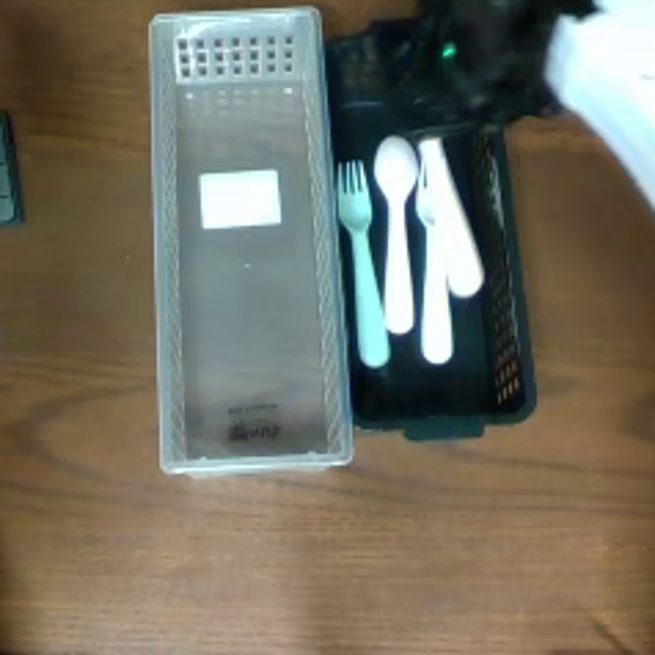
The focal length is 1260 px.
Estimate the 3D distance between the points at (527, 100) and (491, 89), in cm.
5.8
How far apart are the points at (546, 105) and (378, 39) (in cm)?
10.5
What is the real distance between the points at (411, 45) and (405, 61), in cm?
1.1
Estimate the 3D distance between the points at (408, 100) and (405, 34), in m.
0.039
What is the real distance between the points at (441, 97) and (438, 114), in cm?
1.0
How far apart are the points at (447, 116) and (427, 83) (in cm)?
2.2
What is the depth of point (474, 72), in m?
0.668
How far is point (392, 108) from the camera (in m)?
0.716
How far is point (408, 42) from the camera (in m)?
0.720
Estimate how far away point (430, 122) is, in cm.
71.4
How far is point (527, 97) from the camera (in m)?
0.728
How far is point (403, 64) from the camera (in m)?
0.717
